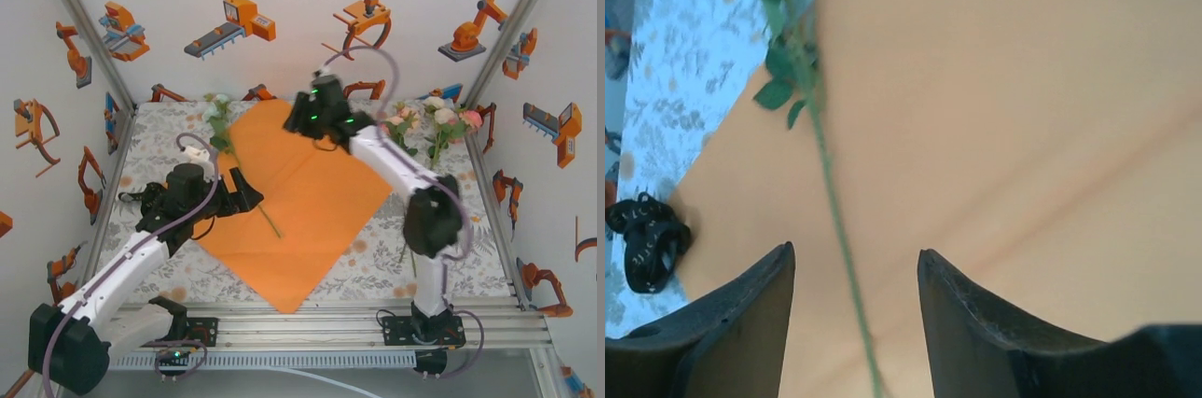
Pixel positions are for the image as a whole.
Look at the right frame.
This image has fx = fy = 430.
Check the distance from my fingertips to the stem at pixel (828,183). Roughly is fine. Tell me briefly. -> About 25cm.
left or right to line up w/ the paper at pixel (1030,107)? Tell me briefly. -> Right.
Say whether the arm needs to shift left or right to align with the ribbon at pixel (648,242). Tell me briefly. -> It's left for the ribbon at pixel (648,242).
